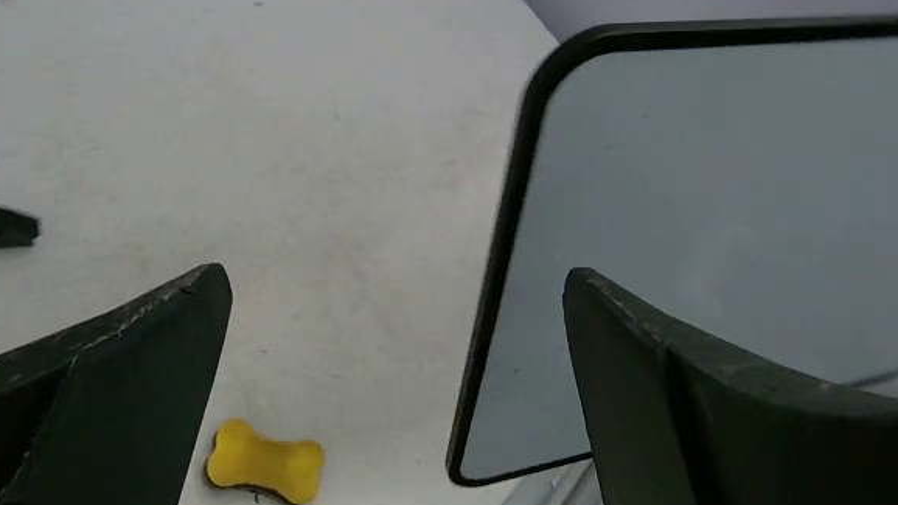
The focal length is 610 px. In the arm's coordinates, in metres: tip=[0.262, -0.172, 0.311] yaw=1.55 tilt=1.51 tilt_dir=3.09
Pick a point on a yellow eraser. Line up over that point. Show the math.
Yellow eraser: pixel (252, 462)
Where the gripper would land: (172, 487)
Gap right in the image ≈ 0.041 m
Gap up in the image ≈ 0.016 m
Image right, in the arm's axes = (cos(yaw), sin(yaw)) = (cos(1.55), sin(1.55)) = (0.021, 1.000)
Image up, in the arm's axes = (-sin(yaw), cos(yaw)) = (-1.000, 0.021)
Move = gap right × image right + gap up × image up = 0.041 × (0.021, 1.000) + 0.016 × (-1.000, 0.021) = (-0.015, 0.041) m
Goal = tip + move = (0.262, -0.172) + (-0.015, 0.041) = (0.247, -0.131) m
Distance to move = √((-0.015)² + 0.041²) = 0.044 m
Lined up before the move (within 0.02 m)? 0.044 ≥ 0.02, so no
